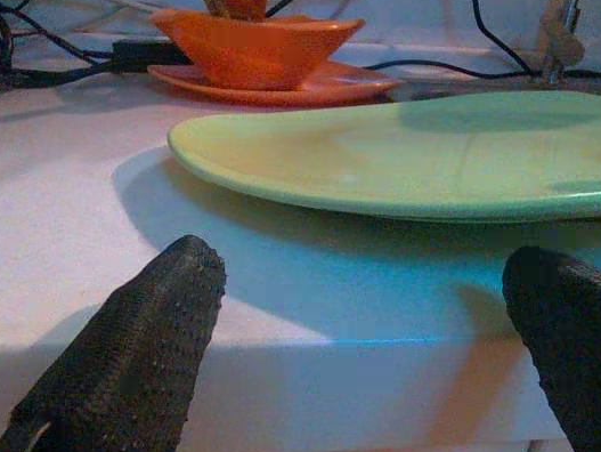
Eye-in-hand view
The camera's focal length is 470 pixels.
Give the depth of the surface at (529,85) relative to the camera. In centimeters, please.
=> 56.2
Estimate the camera's range to the surface at (457,376). In centimeters, please.
=> 11.2
how far past the surface at (153,397) is the surface at (245,65), depth-wise
In centimeters, please.
=> 32.8
Depth check: is the surface at (108,2) in front of the surface at (436,436) from the camera's point of view? Yes or no?
=> no
Depth of the surface at (17,309) from the viewer? In centimeters, please.
=> 12.5
